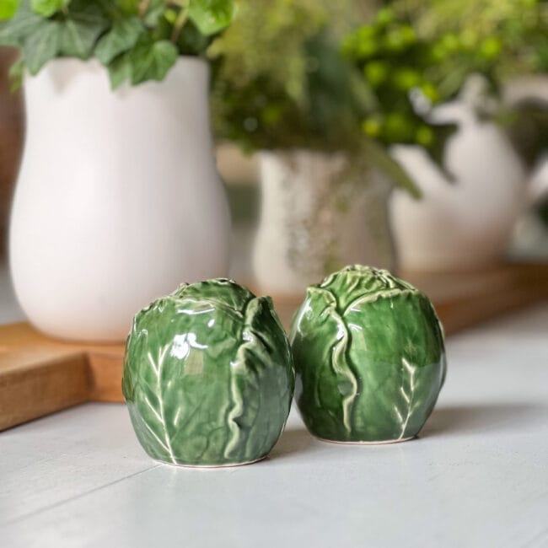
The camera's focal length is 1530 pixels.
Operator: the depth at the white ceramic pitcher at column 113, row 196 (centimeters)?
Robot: 76.7 cm
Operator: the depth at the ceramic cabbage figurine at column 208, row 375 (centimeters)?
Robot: 61.0 cm
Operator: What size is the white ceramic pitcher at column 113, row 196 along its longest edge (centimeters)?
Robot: 15.1 cm
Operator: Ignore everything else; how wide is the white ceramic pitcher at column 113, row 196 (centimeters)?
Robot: 10.8 cm
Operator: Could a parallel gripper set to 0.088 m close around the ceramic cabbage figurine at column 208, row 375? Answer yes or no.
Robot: yes
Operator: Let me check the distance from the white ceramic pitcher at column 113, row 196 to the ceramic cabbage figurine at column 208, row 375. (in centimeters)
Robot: 18.5 cm
